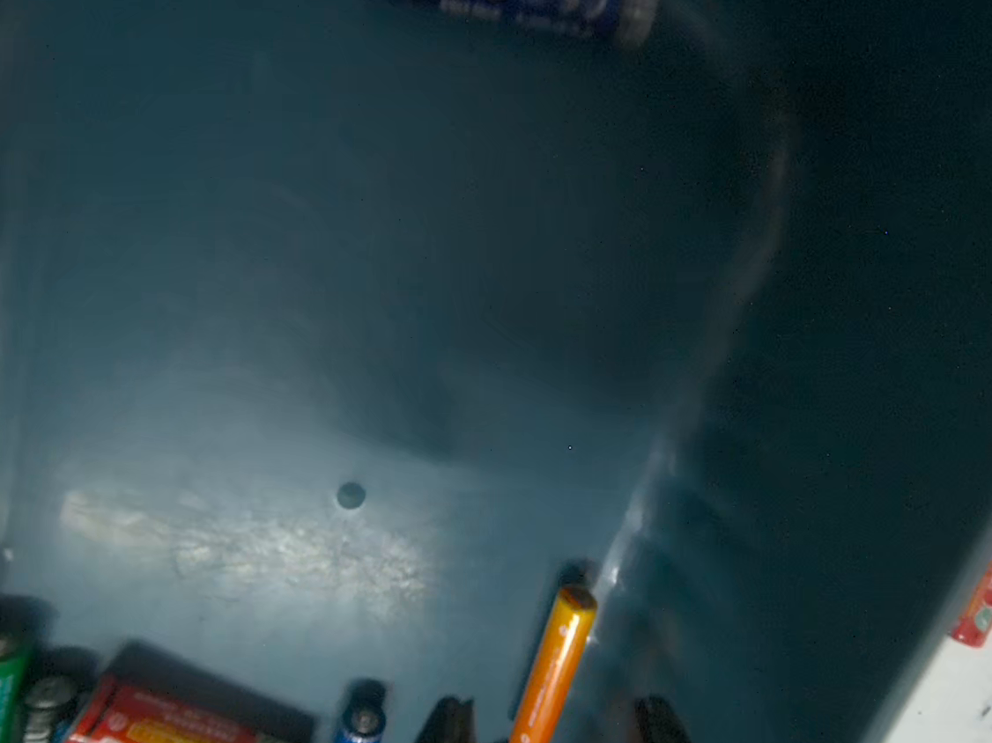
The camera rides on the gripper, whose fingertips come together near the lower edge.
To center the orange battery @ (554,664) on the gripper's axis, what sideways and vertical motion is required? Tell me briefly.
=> The gripper should go 0.003 m right and 0.031 m down.
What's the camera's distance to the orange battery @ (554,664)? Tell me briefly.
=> Around 0.144 m.
